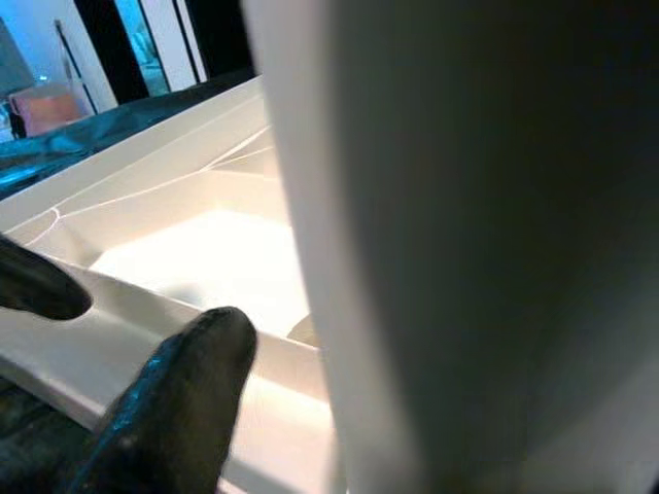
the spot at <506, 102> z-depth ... 8.6 centimeters
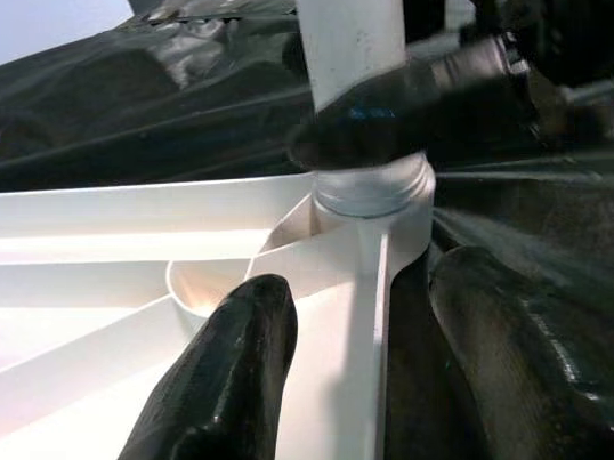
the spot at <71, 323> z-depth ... 20.3 centimeters
